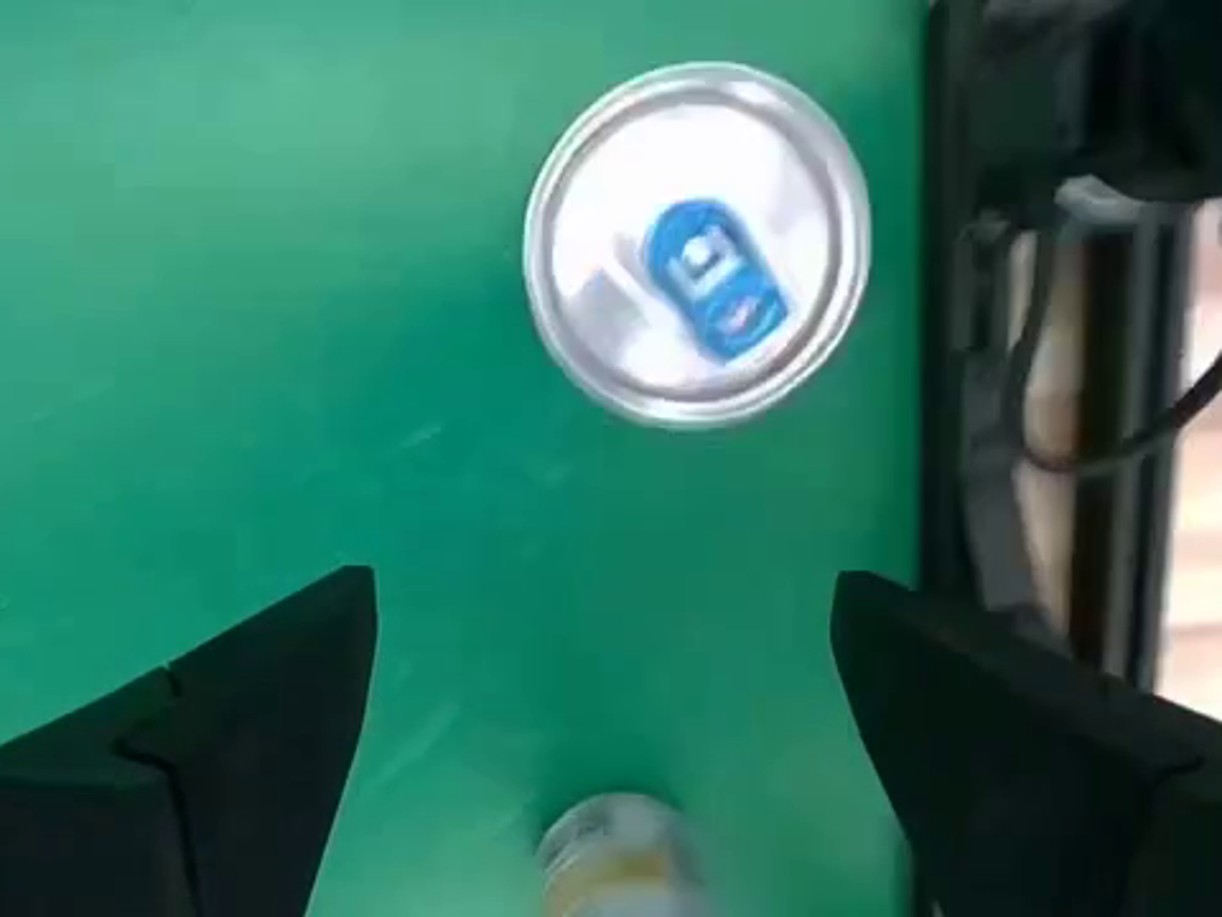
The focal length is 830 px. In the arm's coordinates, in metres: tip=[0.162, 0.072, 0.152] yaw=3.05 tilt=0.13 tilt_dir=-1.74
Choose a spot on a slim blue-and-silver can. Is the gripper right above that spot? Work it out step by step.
Slim blue-and-silver can: pixel (698, 243)
Where the gripper would land: (560, 415)
Error right in the image ≈ 0.036 m
Error up in the image ≈ 0.049 m
Image right, in the arm's axes = (cos(yaw), sin(yaw)) = (cos(3.05), sin(3.05)) = (-0.996, 0.091)
Image up, in the arm's axes = (-sin(yaw), cos(yaw)) = (-0.091, -0.996)
Move = error right * image right + error up * image up = 0.036 * (-0.996, 0.091) + 0.049 * (-0.091, -0.996) = (-0.040, -0.046) m
Target = tip + move = (0.162, 0.072) + (-0.040, -0.046) = (0.122, 0.026) m
Distance to move = sqrt((-0.040)^2 + (-0.046)^2) = 0.061 m
Lined up (within 0.02 m)? 0.061 >= 0.02, so no
